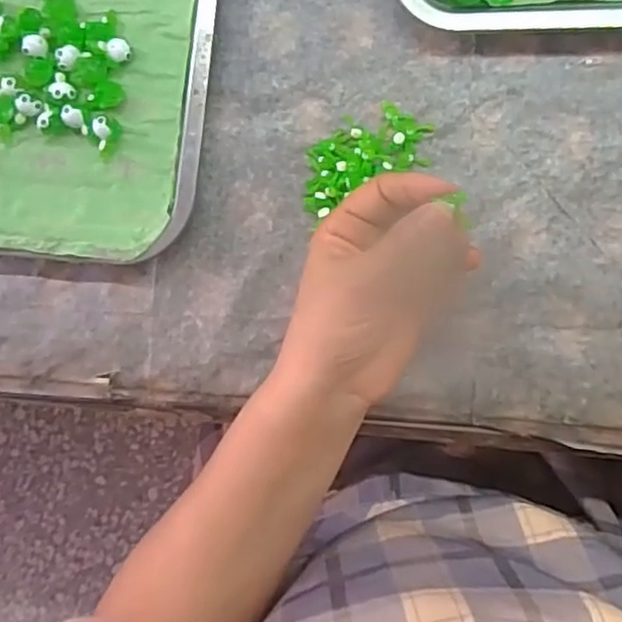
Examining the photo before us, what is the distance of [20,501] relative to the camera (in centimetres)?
120.5

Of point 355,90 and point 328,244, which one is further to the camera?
point 355,90

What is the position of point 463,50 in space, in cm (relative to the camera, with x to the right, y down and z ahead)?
(8.9, -15.4, 35.6)

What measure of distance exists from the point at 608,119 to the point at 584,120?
1.3 centimetres

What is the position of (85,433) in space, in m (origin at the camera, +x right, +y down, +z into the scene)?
(-0.380, 0.190, 1.169)

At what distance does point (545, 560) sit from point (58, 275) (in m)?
0.306

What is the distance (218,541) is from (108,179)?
0.206 metres

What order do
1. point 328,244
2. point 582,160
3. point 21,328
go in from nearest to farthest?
point 328,244 → point 582,160 → point 21,328

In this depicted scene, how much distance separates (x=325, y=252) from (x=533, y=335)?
0.137 meters

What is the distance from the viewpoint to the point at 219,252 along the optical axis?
1.253 ft

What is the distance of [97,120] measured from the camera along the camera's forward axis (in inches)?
14.45

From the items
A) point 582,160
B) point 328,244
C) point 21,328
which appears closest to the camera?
point 328,244

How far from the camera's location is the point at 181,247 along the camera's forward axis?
38.2cm

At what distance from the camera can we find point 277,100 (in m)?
0.370

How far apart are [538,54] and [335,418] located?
0.232m

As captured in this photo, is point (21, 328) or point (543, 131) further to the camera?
point (21, 328)

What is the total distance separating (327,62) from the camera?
0.365 m

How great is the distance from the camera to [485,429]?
378 mm

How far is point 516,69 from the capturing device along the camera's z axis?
1.158ft

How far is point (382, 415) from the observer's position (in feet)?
1.267

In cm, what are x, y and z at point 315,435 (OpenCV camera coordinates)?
(0.3, 5.4, 32.0)

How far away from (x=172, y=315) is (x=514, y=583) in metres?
0.219
